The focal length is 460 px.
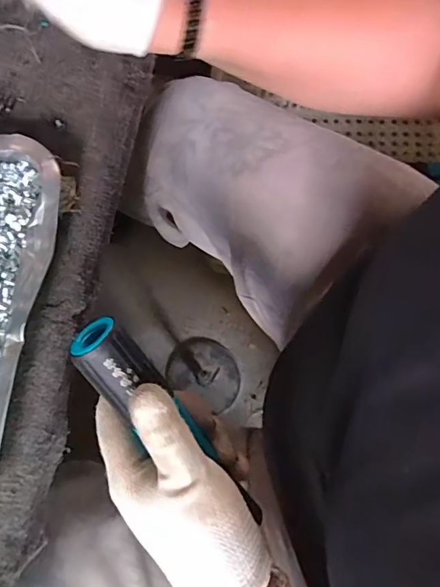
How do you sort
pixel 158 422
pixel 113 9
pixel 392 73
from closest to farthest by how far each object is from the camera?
pixel 158 422 < pixel 113 9 < pixel 392 73

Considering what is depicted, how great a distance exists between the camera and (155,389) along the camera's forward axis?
25.3 cm

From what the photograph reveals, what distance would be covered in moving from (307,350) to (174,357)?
1.659ft

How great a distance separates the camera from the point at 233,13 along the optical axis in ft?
0.958

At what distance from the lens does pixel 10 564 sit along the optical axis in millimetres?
271

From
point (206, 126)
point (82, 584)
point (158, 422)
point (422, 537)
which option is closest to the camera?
point (422, 537)

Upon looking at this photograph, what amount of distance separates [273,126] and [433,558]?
1.202 feet

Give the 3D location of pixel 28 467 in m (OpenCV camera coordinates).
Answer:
(-0.119, 0.105, 0.278)

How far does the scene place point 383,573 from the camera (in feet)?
0.716

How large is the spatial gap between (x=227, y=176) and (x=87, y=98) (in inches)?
6.95

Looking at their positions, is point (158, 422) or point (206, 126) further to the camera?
point (206, 126)

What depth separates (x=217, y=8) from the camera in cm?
28.8

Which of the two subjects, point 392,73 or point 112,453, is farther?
point 392,73

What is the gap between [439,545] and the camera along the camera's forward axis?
0.206 metres

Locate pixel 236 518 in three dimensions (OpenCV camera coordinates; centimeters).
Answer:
(0.5, 11.6, 26.2)

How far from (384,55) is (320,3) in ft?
0.184

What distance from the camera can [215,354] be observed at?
865mm

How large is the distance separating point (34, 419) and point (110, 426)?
4.8cm

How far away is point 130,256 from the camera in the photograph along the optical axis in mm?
893

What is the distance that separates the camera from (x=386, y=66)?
324 mm

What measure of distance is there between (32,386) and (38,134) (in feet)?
0.596

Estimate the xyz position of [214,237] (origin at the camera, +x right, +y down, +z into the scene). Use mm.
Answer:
(-11, -66, 524)

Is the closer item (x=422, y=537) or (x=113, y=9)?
(x=422, y=537)
